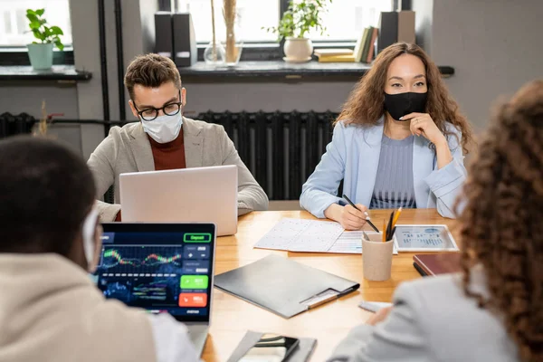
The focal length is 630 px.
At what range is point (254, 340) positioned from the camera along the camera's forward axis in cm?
119

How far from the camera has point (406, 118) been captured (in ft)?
7.00

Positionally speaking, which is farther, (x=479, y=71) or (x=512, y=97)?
(x=479, y=71)

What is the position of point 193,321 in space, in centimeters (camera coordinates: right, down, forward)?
(-15, 27, 122)

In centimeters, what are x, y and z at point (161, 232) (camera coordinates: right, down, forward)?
(-22, 10, 126)

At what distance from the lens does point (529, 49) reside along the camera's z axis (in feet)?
10.7

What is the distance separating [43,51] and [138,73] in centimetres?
156

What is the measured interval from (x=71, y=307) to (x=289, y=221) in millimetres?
1235

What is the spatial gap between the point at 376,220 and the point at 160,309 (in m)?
0.87

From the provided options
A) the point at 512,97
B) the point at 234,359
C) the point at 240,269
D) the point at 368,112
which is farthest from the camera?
the point at 368,112

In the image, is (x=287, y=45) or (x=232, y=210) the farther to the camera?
(x=287, y=45)

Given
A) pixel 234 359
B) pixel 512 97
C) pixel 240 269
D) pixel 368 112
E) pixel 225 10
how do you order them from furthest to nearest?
pixel 225 10 → pixel 368 112 → pixel 240 269 → pixel 234 359 → pixel 512 97

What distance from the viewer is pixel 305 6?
11.1 ft

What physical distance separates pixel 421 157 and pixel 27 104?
2360mm

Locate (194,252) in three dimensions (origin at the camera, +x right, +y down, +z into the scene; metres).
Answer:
(-0.15, 0.14, 1.25)

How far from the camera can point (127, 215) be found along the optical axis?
1636 mm

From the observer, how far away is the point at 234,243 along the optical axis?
68.5 inches

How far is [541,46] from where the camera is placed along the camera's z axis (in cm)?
326

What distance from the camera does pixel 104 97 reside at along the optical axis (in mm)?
3330

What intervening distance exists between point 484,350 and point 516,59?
288cm

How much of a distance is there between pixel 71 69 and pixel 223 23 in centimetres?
87

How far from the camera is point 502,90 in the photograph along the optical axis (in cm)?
333

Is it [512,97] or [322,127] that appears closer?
[512,97]
